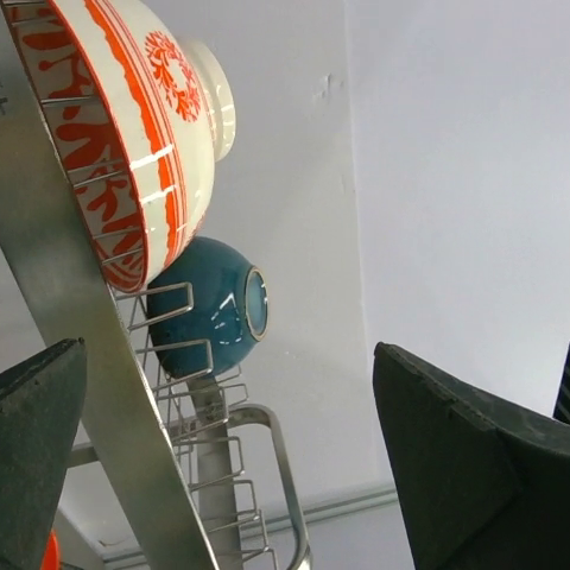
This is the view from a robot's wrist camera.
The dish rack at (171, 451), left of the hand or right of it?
left
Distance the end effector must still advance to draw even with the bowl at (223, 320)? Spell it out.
six inches
